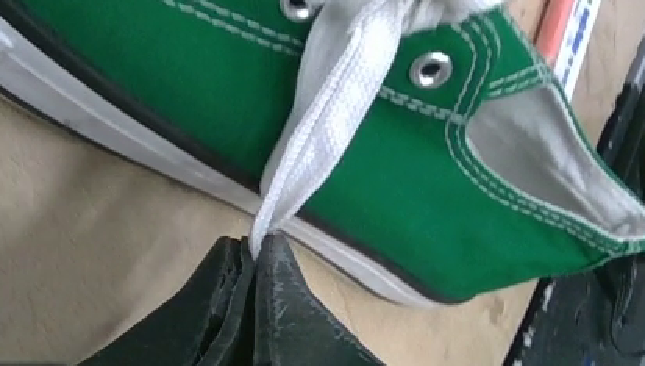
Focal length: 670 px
<question>Based on this photo, what's the distance between the spot at pixel x=52, y=235 and the spot at pixel x=584, y=327 in centimetres? Tell me briefly.</question>
<answer>Between the spot at pixel x=52, y=235 and the spot at pixel x=584, y=327, the distance is 30.1 cm.</answer>
<question>The spot at pixel x=466, y=86 is how far from the camera in centimetres? Tell me briefly.</question>
<answer>The spot at pixel x=466, y=86 has a depth from the camera of 16.0 cm.</answer>
<question>Quick sanity check: the spot at pixel x=584, y=327 more than 60 cm out from the camera?</question>
<answer>Nope</answer>
<question>How far does the spot at pixel x=428, y=188 lie from the point of view of this shot in centimetres? Tell me briefly.</question>
<answer>The distance from the camera to the spot at pixel x=428, y=188 is 18.3 cm.</answer>
